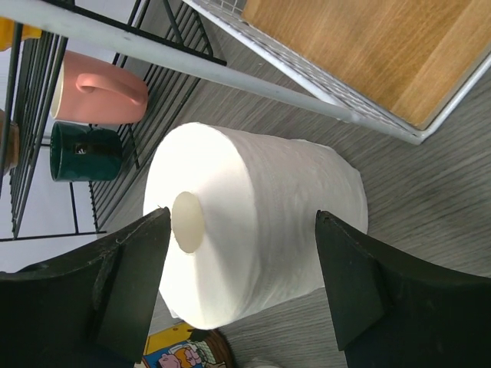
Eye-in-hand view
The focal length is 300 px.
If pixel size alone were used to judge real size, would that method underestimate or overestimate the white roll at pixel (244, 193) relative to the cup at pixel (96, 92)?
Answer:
overestimate
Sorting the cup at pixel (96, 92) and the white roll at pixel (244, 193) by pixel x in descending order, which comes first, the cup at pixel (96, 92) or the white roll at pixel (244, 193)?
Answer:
the white roll
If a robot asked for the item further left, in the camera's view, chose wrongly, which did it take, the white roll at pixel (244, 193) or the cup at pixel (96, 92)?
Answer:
the white roll
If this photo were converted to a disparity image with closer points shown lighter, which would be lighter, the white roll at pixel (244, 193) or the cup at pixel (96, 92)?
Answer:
the white roll
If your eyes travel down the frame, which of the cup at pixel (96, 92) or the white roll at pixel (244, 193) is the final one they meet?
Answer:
the white roll
